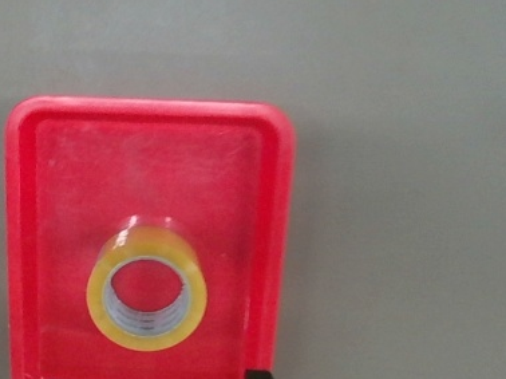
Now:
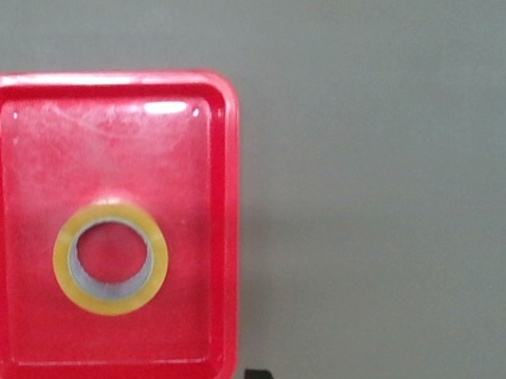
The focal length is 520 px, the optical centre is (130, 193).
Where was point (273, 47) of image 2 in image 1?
[338, 76]
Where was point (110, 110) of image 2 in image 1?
[154, 135]
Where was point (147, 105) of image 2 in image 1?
[195, 132]
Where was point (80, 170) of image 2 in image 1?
[119, 197]
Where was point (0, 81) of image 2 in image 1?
[38, 102]
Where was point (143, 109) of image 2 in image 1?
[190, 136]
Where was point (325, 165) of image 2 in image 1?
[381, 206]
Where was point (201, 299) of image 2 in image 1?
[236, 332]
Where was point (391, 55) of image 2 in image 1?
[469, 91]
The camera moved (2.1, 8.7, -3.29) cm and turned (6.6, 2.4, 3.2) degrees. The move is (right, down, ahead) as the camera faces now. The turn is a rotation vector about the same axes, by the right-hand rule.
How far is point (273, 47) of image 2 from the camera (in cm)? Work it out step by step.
In image 1: (338, 76)
Lens distortion: small
Corrected for the turn = (338, 76) rotated by (-6.6, -2.4, -3.2) degrees = (304, 129)
Disparity in y = 129 - 47 = 82 px
Pixels from centre = 129 - 193 = -64 px
Depth = (focal length × move down - pixels from centre × move ahead) / disparity = (520 × 8.7 - (-64) × (-3.29)) / 82 = (4524 - 210.56) / 82 = 4313.44 / 82 = 52.6 cm
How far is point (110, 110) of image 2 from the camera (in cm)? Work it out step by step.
In image 1: (154, 135)
Lens distortion: small
Corrected for the turn = (154, 135) rotated by (-6.6, -2.4, -3.2) degrees = (131, 195)
Disparity in y = 195 - 110 = 85 px
Pixels from centre = 195 - 193 = 2 px
Depth = (focal length × move down - pixels from centre × move ahead) / disparity = (520 × 8.7 - 2 × (-3.29)) / 85 = (4524 - (-6.58)) / 85 = 4530.58 / 85 = 53.3 cm
